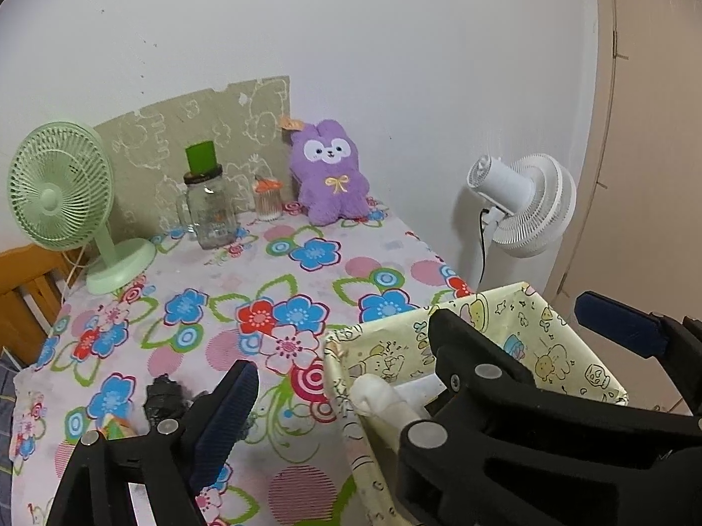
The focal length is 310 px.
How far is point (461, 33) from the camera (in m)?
0.543
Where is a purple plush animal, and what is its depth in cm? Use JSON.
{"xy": [325, 162], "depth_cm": 53.3}
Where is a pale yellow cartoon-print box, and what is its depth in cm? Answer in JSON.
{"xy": [391, 347], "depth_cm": 23.9}
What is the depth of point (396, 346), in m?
0.240
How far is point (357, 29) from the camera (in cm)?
48.1
